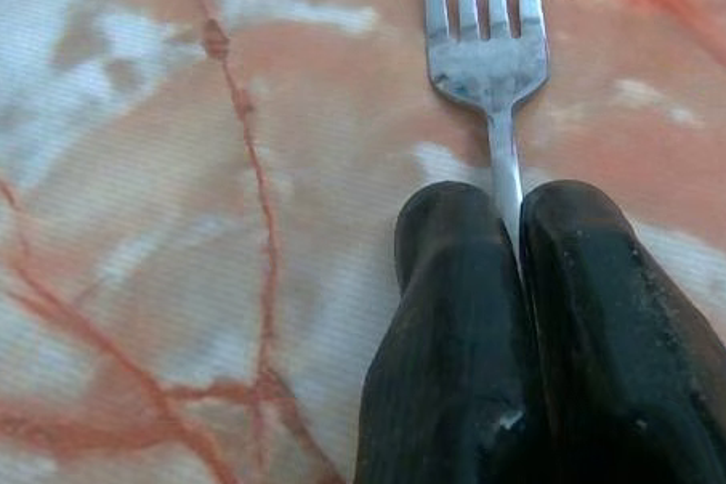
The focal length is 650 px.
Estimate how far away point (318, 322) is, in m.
0.101
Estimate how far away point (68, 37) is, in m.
0.141
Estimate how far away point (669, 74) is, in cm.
12.1
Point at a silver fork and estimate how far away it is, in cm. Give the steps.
Location: (489, 74)
Endpoints: (428, 65), (548, 57)
Span in pixels = √((548 − 428)² + (65 − 57)²) = 120 px
Physical span ≈ 2.4 cm
Distance from the camera = focal length × physical span / span in pixels = 650 × 2.4 / 120 = 13.0 cm
